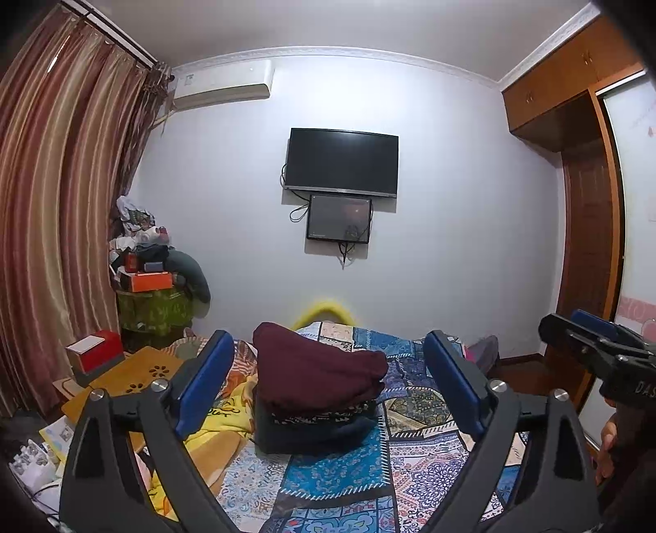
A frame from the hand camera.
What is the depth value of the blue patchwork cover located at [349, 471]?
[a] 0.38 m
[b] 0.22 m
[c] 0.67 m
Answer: [a]
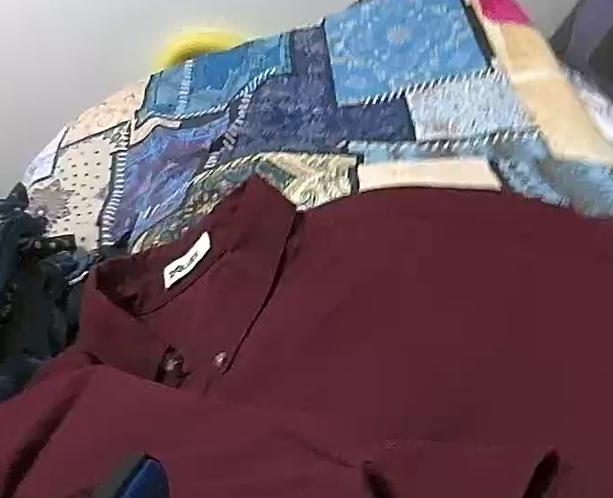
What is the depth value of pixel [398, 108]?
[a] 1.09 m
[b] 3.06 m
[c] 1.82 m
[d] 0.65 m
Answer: [d]
